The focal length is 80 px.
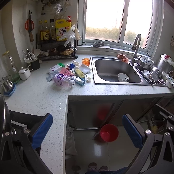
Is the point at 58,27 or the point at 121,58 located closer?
the point at 58,27

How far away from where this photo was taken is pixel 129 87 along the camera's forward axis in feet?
1.559

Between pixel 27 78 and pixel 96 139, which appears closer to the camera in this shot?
pixel 27 78

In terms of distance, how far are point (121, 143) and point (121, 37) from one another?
134.2 cm

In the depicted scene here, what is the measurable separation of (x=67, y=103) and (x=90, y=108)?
0.202m

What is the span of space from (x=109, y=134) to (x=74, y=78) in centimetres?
83.0

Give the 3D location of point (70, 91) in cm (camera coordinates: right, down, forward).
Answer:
(-9.3, 2.3, 43.6)

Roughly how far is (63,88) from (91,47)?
55.9cm

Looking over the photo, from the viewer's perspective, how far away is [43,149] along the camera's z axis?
211 mm

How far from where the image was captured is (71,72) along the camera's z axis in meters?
0.526

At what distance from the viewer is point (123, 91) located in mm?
450

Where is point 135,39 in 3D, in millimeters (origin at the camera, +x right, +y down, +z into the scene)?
(367, -361, 450)

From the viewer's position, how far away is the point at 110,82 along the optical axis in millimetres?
506

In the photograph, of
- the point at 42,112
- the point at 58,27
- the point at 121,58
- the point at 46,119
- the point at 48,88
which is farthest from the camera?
the point at 121,58

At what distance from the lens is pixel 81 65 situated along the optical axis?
0.597 metres

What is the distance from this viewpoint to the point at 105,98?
0.443 metres

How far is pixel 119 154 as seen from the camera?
2.301ft
